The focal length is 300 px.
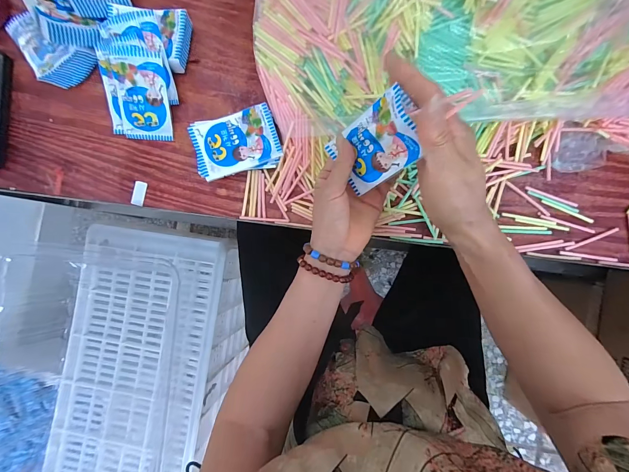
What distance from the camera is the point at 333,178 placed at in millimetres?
308

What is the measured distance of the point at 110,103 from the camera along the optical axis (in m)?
0.40

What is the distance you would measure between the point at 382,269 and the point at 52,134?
0.85 meters

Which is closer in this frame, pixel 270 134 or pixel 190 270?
pixel 270 134

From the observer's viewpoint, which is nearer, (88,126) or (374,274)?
(88,126)

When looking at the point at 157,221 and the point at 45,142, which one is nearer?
the point at 45,142

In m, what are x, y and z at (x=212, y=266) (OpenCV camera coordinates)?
(-0.214, 0.064, 0.628)

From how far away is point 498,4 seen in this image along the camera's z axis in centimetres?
30.8

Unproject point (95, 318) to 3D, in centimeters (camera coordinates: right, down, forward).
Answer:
(-47.5, 17.9, 65.0)

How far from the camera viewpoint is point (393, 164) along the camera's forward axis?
0.28 m

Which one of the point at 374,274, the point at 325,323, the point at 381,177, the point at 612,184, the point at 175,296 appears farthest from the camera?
the point at 374,274

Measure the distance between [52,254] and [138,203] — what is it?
88.5 cm

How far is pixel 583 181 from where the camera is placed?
0.36m

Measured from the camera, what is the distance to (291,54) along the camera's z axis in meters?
0.35

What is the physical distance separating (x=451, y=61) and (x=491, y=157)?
0.398 ft

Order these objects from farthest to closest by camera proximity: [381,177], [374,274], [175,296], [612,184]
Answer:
1. [374,274]
2. [175,296]
3. [612,184]
4. [381,177]

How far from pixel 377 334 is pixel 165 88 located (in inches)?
17.80

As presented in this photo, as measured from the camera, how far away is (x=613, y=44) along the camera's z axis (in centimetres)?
31.2

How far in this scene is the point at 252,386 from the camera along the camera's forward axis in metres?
0.31

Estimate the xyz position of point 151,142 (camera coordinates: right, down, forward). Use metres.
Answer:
(-0.223, -0.127, 0.410)

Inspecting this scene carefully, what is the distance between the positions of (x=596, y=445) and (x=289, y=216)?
1.146 feet

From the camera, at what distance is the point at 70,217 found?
41.89 inches
